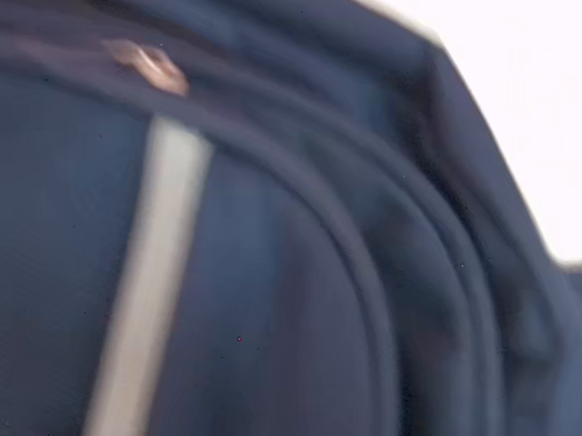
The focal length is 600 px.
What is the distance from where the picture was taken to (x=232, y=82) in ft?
0.451

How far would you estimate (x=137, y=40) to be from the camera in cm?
14.4

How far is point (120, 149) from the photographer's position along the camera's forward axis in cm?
13.2

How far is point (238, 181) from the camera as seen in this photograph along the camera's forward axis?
0.427 feet

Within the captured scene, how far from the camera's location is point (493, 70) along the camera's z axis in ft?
0.745

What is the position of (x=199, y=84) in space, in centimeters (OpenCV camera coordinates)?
(-2.1, -2.7, 13.6)

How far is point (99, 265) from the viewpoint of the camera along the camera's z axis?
0.131 m

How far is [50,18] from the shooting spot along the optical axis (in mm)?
145

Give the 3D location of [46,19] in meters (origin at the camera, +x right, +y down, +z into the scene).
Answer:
(-0.059, -0.044, 0.144)

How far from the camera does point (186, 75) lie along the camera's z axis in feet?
0.453

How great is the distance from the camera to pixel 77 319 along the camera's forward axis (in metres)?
0.130

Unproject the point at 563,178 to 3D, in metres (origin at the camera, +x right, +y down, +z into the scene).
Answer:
(0.092, -0.011, 0.223)
